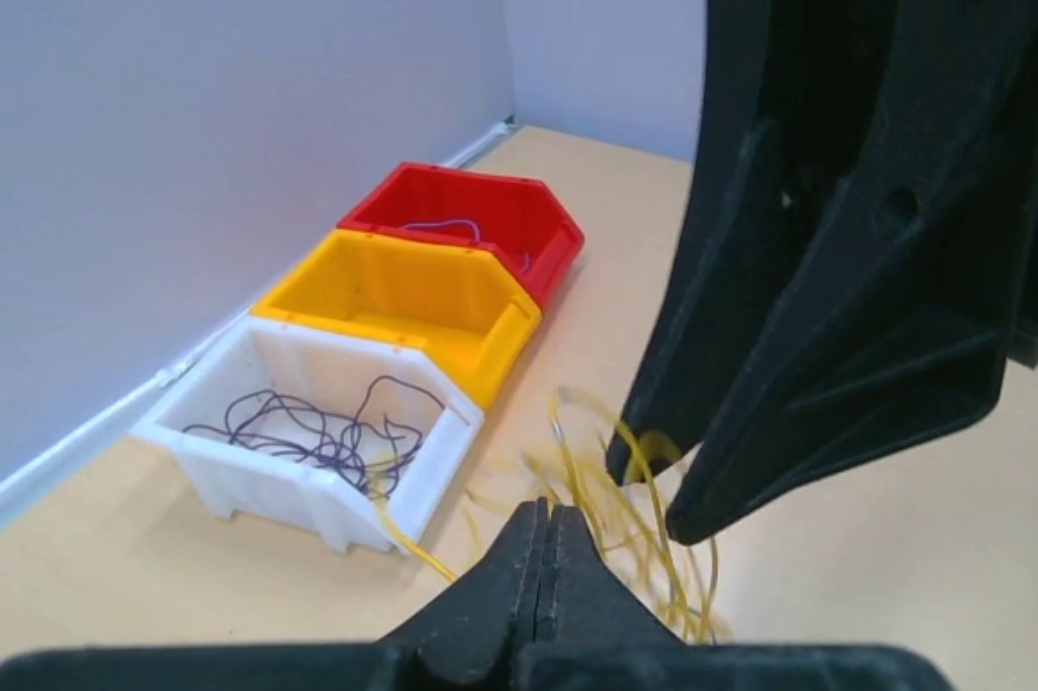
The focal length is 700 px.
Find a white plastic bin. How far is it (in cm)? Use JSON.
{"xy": [324, 367], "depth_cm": 49.5}
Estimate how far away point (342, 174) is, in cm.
68.5
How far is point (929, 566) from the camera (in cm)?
44.5
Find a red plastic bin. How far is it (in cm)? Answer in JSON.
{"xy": [510, 215], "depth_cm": 64.2}
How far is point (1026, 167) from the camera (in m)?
0.116
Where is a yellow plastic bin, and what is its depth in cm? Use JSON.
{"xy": [439, 299], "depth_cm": 58.0}
